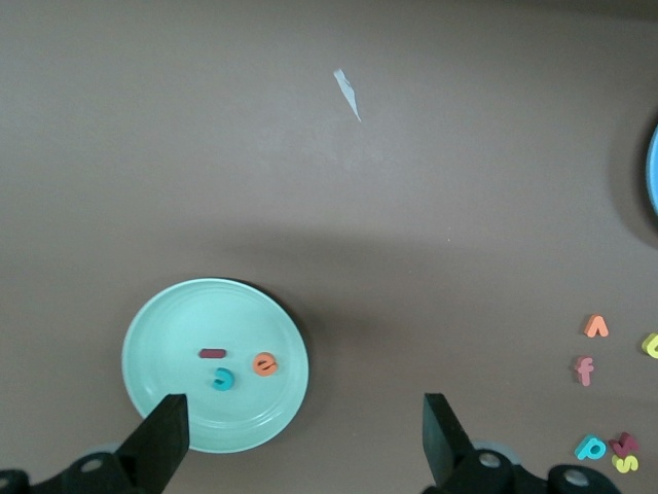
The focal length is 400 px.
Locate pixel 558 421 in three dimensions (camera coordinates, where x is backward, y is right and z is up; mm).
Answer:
(-455, 261, -196)

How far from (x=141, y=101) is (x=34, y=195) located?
154mm

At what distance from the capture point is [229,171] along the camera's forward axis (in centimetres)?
41.3

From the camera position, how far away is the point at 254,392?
44.4cm

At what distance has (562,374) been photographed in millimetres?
446

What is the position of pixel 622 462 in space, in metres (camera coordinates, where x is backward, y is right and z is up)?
(-0.457, 0.335, -0.244)

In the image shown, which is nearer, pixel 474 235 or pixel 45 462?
pixel 474 235

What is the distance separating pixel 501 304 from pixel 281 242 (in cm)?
24.8

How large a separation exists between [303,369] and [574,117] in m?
0.38

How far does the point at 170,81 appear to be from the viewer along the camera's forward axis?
39.9 centimetres

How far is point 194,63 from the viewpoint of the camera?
396 millimetres

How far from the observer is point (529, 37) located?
39.0 centimetres

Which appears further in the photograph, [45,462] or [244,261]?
[45,462]

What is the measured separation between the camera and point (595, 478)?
93 mm

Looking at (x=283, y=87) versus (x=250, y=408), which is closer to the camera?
(x=283, y=87)

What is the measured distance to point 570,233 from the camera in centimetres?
42.1

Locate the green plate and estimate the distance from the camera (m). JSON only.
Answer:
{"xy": [165, 328], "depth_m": 0.432}

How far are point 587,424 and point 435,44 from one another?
45.2 centimetres
